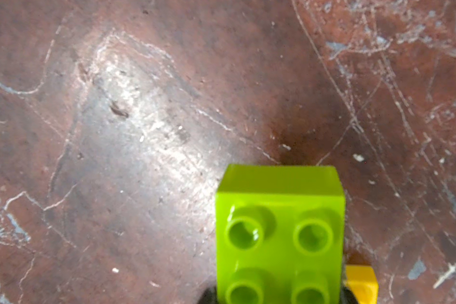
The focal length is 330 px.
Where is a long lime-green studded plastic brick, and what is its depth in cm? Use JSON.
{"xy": [277, 204], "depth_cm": 7.8}
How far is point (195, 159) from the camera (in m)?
0.122
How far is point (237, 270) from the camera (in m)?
0.080
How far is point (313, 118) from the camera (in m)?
0.116
